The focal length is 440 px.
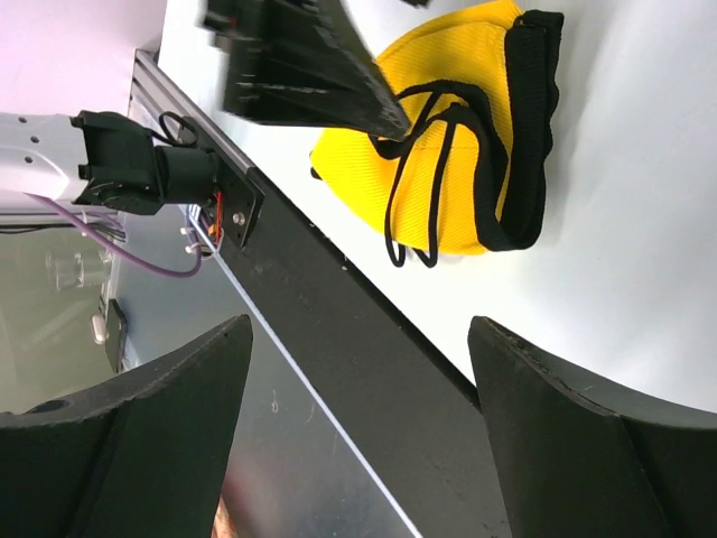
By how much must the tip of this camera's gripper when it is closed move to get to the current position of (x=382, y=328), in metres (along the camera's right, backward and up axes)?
(0.016, -0.195, -0.028)

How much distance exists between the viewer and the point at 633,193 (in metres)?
0.217

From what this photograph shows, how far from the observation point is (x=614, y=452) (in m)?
0.064

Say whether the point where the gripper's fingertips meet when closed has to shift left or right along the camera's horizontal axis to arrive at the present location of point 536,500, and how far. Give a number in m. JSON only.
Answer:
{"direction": "right", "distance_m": 0.038}

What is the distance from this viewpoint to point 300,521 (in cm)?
45.0

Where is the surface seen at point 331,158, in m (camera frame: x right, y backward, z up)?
(-0.022, -0.292, 0.076)

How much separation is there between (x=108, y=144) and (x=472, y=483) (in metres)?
0.416

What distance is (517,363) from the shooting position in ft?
0.339

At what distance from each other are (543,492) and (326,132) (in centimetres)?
25.1

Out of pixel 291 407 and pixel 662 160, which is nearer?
pixel 662 160

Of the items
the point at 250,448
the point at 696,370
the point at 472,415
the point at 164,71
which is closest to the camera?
the point at 696,370

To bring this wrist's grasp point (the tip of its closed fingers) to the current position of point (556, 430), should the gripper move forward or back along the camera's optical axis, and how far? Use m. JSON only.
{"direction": "back", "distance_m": 0.067}

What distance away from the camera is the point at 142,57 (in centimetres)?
64.8

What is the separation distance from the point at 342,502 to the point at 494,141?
33.8 centimetres

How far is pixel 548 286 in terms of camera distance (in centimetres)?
25.1

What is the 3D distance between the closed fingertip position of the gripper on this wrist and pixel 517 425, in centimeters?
6.2

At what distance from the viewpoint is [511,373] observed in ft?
0.352

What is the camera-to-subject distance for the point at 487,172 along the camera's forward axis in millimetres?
225

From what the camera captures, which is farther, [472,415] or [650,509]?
[472,415]

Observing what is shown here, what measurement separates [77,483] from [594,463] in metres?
0.077

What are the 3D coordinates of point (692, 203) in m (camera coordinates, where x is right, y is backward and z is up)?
(0.152, -0.200, 0.032)

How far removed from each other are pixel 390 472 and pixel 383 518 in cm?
4.5

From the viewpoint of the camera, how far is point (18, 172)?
35.1 cm

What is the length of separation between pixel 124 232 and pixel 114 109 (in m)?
0.207

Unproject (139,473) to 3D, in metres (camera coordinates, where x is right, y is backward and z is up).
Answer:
(-0.039, -0.075, -0.035)

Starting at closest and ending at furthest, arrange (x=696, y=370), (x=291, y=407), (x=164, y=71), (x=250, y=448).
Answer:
1. (x=696, y=370)
2. (x=291, y=407)
3. (x=250, y=448)
4. (x=164, y=71)

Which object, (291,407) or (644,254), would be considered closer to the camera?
(644,254)
